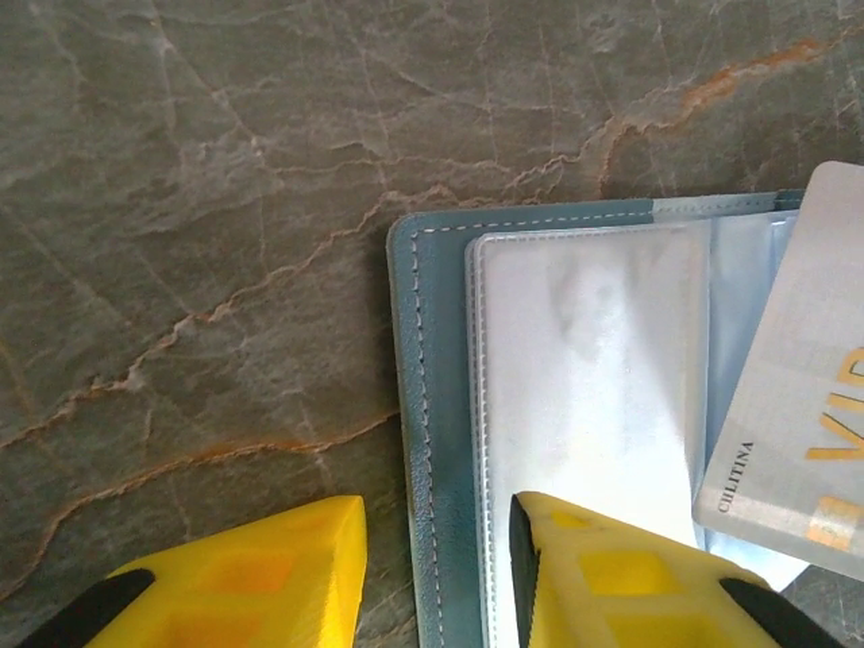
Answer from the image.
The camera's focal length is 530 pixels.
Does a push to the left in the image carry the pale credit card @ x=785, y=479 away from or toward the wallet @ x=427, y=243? toward
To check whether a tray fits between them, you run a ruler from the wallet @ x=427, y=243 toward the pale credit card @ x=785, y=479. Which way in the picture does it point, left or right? right
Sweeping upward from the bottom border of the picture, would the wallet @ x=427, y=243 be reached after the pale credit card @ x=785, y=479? yes
